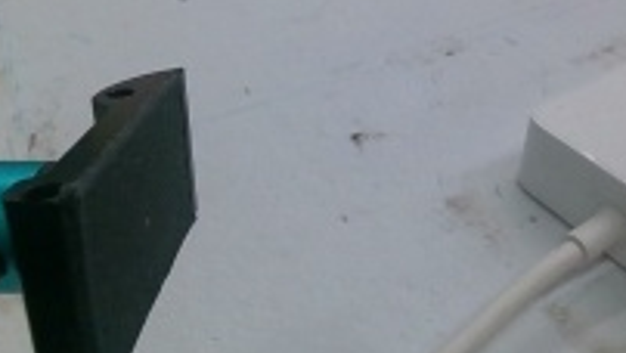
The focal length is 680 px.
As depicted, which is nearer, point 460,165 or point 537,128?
point 537,128

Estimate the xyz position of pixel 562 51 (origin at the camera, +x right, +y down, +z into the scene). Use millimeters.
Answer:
(118, -59, 306)

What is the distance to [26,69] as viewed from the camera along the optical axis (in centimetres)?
31.8

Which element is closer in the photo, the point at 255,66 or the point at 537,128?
the point at 537,128

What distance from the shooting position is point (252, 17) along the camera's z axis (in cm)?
34.6

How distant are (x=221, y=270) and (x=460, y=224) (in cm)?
7.9

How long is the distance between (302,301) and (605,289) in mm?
92

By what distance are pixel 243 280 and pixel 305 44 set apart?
0.471 ft

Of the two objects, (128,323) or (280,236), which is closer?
(128,323)

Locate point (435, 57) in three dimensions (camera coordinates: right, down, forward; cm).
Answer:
(5.7, -5.6, 30.7)

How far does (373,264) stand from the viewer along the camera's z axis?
0.216 m

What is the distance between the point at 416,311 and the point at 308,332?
32mm

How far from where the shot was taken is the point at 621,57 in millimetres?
298

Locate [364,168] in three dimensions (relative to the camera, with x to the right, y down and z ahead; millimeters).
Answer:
(19, -3, 251)

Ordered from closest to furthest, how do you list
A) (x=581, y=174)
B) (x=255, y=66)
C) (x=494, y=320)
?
(x=494, y=320)
(x=581, y=174)
(x=255, y=66)

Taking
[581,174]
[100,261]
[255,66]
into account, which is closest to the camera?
[100,261]

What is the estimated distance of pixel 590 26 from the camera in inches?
12.63

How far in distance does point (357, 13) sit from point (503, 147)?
124 mm

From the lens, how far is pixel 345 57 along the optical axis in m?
0.311

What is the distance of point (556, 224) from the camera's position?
0.223m

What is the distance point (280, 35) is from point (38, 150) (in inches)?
4.84

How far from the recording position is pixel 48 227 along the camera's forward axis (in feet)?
0.227

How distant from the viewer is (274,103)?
0.285 m
